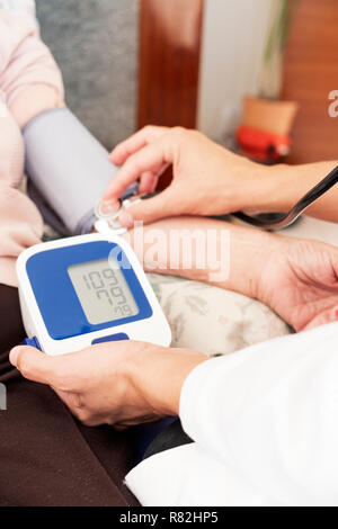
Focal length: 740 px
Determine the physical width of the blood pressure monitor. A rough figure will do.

roughly 12 cm

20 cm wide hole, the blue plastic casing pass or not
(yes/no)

Yes

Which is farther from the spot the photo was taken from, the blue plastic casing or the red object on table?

The red object on table is farther.

